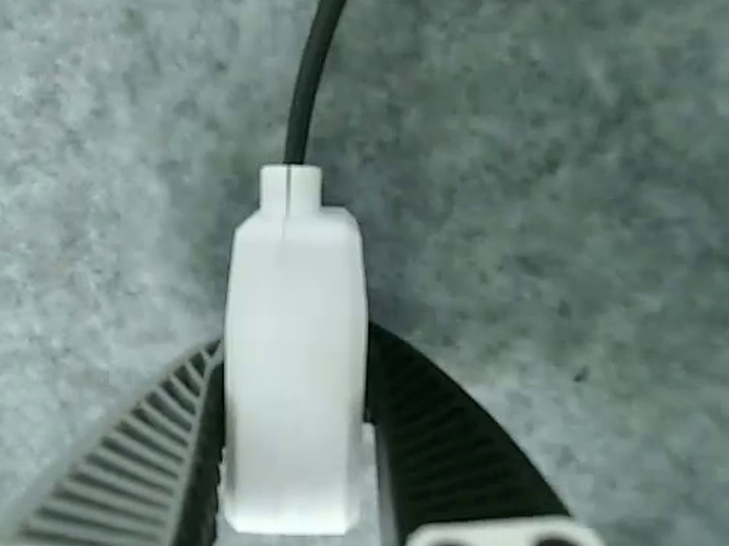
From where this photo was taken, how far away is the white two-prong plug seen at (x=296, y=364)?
Around 0.100m
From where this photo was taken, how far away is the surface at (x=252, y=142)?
Around 0.112m
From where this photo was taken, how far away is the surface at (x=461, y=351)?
Around 0.119m
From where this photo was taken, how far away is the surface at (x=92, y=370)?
Around 0.125m
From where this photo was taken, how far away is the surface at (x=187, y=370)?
Around 0.105m
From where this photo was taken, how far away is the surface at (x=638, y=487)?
Around 0.123m
